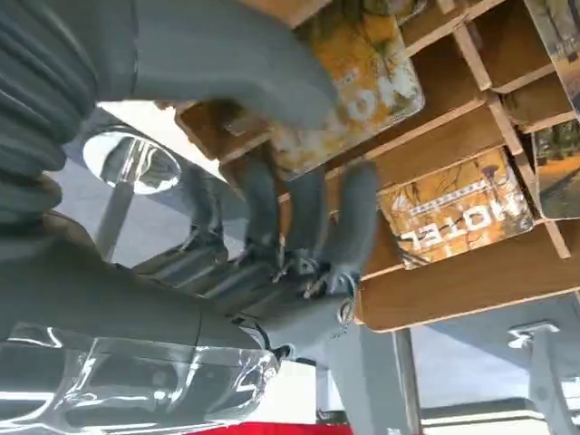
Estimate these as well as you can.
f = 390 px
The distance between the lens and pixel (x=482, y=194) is 0.151 metres.
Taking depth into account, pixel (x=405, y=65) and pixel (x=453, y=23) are 0.019 metres apart.
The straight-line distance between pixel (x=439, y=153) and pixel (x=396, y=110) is 0.039 metres.
